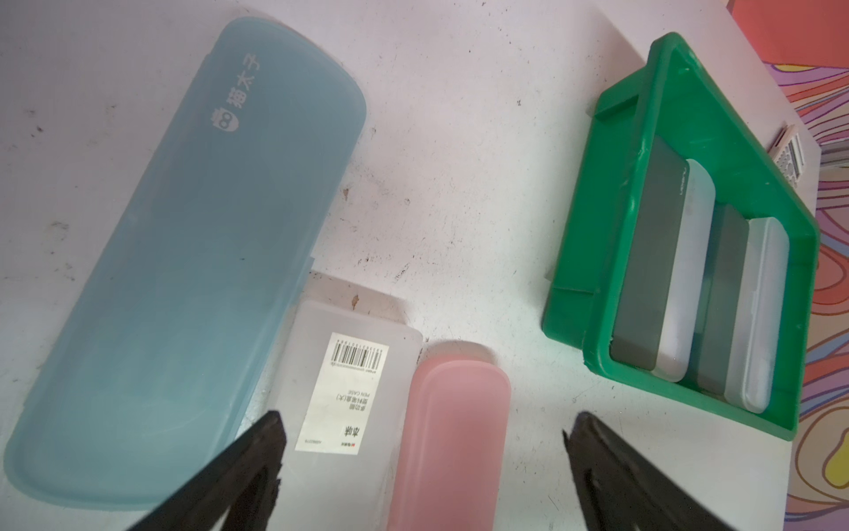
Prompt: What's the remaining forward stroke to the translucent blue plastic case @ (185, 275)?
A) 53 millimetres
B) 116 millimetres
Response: A

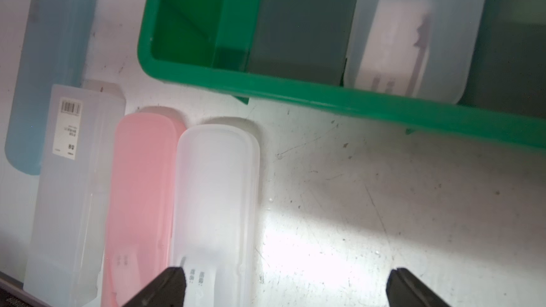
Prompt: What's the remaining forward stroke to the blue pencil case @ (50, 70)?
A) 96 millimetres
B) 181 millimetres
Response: B

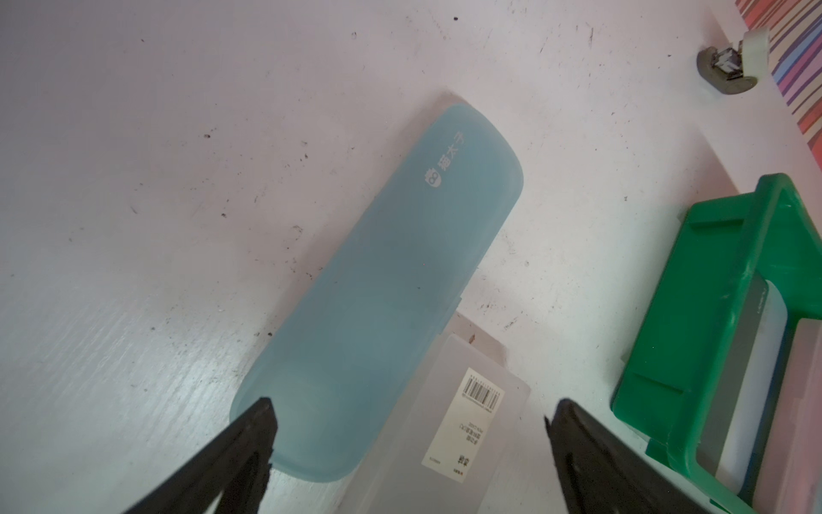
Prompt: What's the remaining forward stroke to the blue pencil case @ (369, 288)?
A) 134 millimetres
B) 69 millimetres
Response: B

